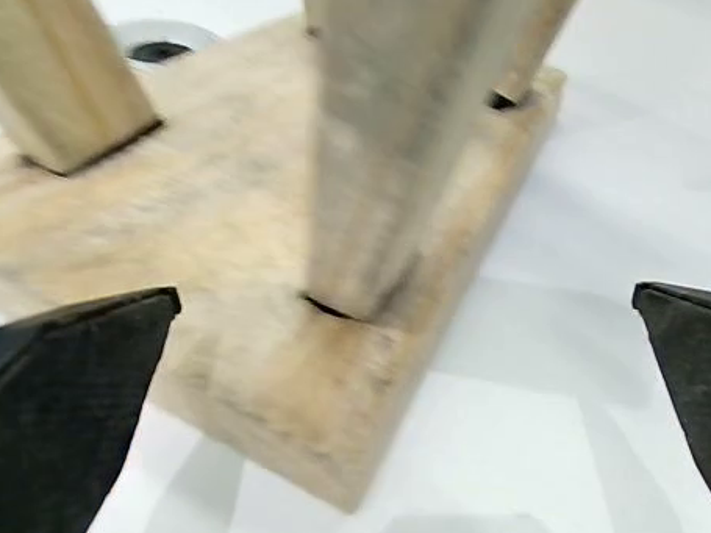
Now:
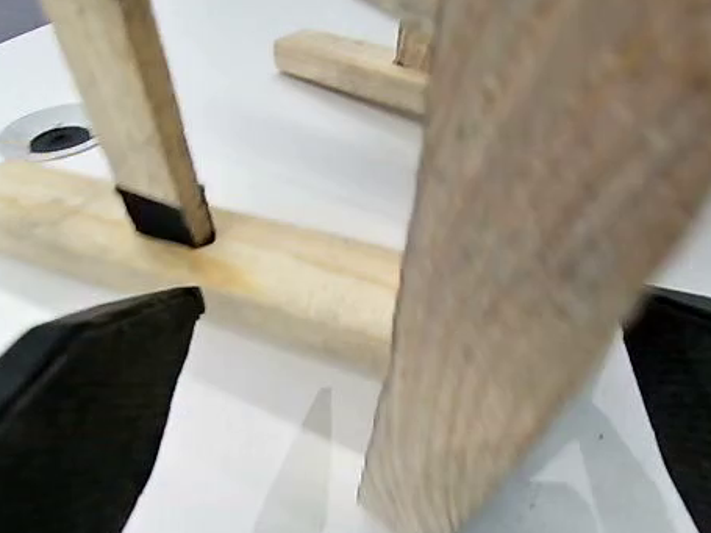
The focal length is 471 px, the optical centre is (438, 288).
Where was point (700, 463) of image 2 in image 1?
on the gripper
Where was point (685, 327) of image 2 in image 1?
on the gripper
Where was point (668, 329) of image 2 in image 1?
on the gripper
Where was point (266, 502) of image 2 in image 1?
out of view
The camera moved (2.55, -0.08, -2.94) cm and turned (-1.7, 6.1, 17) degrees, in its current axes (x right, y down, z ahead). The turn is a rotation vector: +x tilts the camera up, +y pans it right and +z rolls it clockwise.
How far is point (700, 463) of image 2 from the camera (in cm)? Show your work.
Match in image 1: it moves with the camera, so can't triangulate
Estimated depth ≈ 7.1 cm
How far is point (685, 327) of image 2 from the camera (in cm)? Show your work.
Match in image 1: it moves with the camera, so can't triangulate
Estimated depth ≈ 7.3 cm
